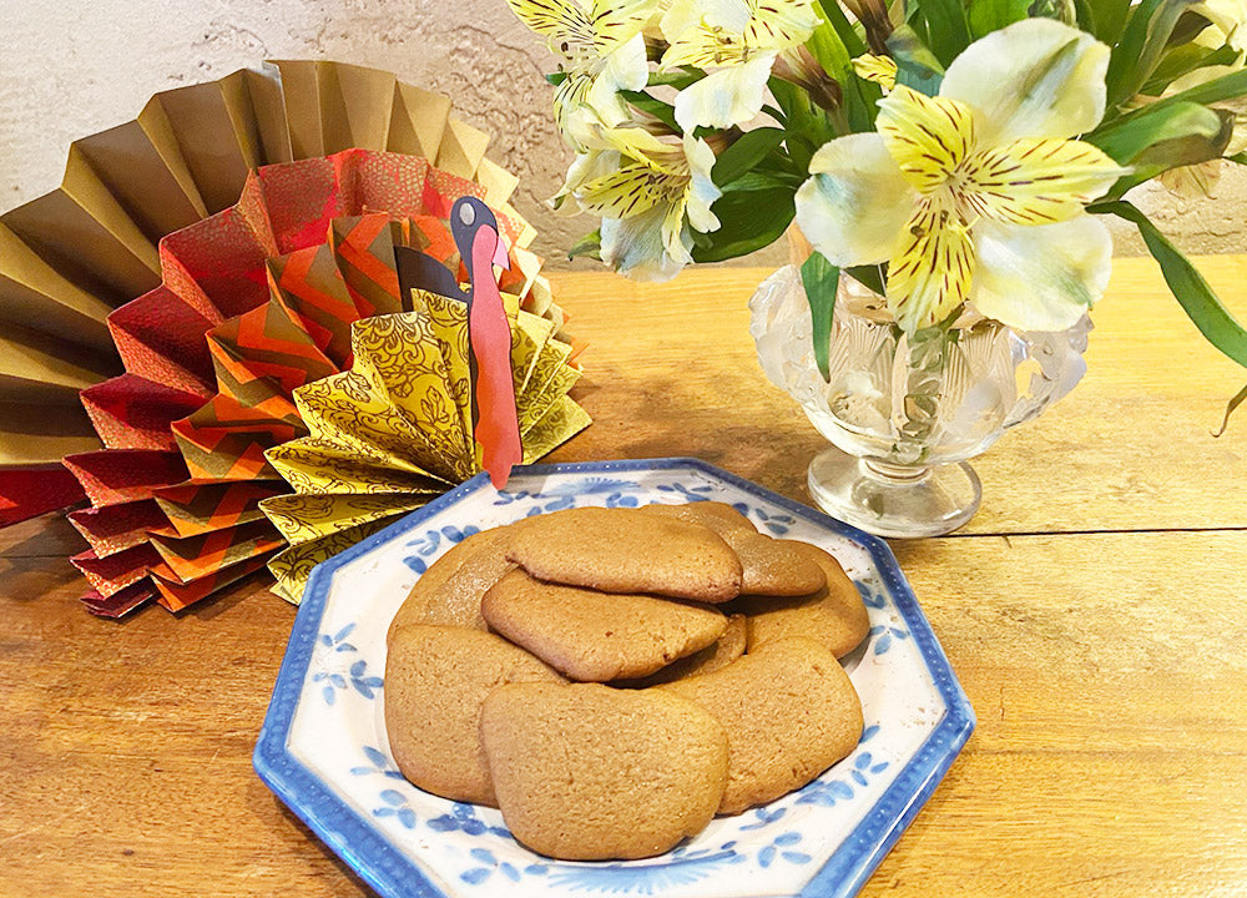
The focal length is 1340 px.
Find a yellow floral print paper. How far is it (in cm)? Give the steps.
Location: (405, 428)
Opposite edges: (273, 523), (550, 323)
Apparent size = sqrt((550 - 273)**2 + (523 - 323)**2) = 342 px
Physical size ~ 13.8 cm
Distance from the camera = focal length * physical size / apparent size = 1340 * 13.8 / 342 = 54.1 cm
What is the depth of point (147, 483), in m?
0.52
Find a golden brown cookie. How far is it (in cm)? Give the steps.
Location: (602, 768)
Opposite edges: (485, 753), (722, 783)
Apparent size = sqrt((722 - 485)**2 + (783 - 753)**2) = 239 px
Physical size ~ 7.3 cm
Distance from the camera = focal length * physical size / apparent size = 1340 * 7.3 / 239 = 40.9 cm
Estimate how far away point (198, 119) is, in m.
0.52
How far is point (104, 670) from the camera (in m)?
0.49
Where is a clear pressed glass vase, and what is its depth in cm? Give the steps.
Location: (907, 400)
Opposite edges: (767, 376), (1041, 410)
Apparent size = sqrt((1041 - 767)**2 + (410 - 376)**2) = 276 px
Physical size ~ 10.6 cm
Distance from the camera = focal length * physical size / apparent size = 1340 * 10.6 / 276 = 51.5 cm
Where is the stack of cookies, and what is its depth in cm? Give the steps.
Location: (621, 675)
Opposite edges: (385, 697), (864, 634)
Apparent size = sqrt((864 - 385)**2 + (697 - 634)**2) = 483 px
Physical size ~ 15.6 cm
Distance from the camera = focal length * physical size / apparent size = 1340 * 15.6 / 483 = 43.3 cm
